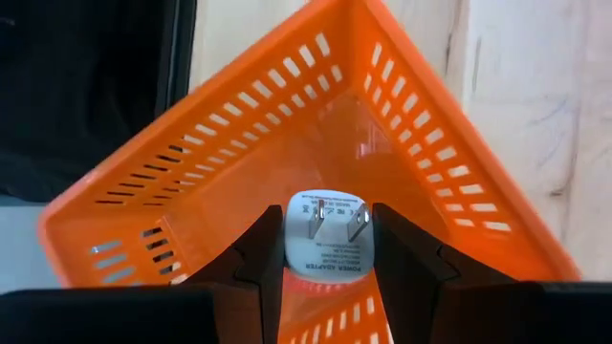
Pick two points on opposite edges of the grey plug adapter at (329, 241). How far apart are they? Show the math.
Real size ≈ 3.0 cm
Endpoints: (329, 190), (329, 283)
Apparent size = 283 - 190 = 93 px
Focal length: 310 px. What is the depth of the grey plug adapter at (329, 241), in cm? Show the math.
Depth = focal length * real size / apparent size = 310 * 3.0 / 93 = 10.0 cm
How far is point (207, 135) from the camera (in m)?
0.131
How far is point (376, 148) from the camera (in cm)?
15.1
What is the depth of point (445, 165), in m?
0.115
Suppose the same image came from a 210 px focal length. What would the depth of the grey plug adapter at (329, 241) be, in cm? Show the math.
Depth = focal length * real size / apparent size = 210 * 3.0 / 93 = 6.8 cm
